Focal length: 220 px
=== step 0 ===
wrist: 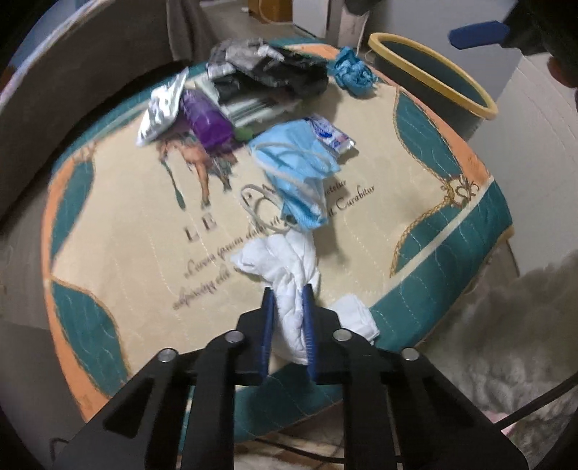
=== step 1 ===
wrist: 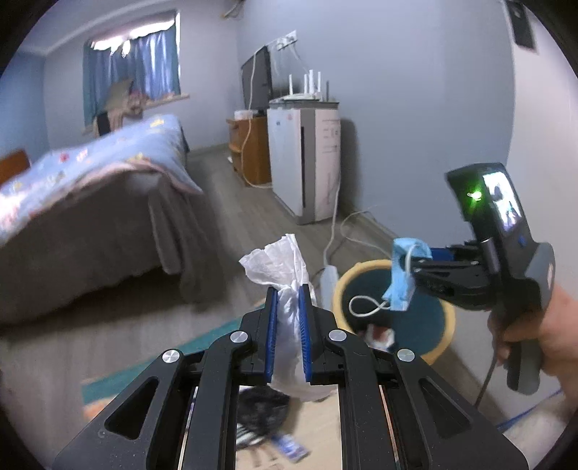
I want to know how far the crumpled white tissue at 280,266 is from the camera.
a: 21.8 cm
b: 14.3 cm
b
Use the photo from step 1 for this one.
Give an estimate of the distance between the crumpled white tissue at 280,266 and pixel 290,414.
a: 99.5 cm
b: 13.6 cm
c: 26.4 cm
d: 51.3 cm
c
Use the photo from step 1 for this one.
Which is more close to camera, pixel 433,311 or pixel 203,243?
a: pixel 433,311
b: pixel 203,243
a
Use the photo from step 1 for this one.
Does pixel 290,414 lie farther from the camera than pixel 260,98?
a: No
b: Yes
a
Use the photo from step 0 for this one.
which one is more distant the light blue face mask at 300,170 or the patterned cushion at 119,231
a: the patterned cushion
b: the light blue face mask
a
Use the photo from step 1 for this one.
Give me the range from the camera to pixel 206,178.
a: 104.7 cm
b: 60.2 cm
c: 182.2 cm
c
